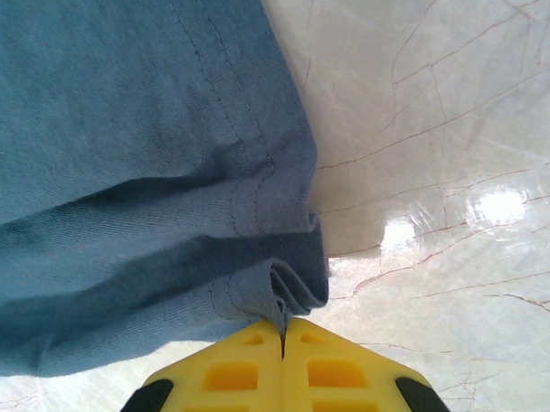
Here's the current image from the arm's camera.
Camera distance of the spot at x=266, y=354 in cm? Roughly is fine. Number only. -> 7
How far does the spot at x=345, y=145 lie from the point of view of this shot in cm? Roughly is fine. Number only. -> 9
How long would a straight line from the spot at x=275, y=257 to the spot at x=345, y=145 be in cm? Roughly is fine. Number only. -> 4
Range to the spot at x=196, y=87 in cm? Roughly is fine. Number only. -> 9
does the spot at x=203, y=26 sit further than 20cm away from the lens
Return a boolean. -> False
Which one is deeper in the image, the spot at x=275, y=257 or the spot at x=326, y=363? -> spot at x=275, y=257
Between the spot at x=203, y=26 and the spot at x=326, y=363, what's the distance in cm? Roughly is fine. Number only. -> 8
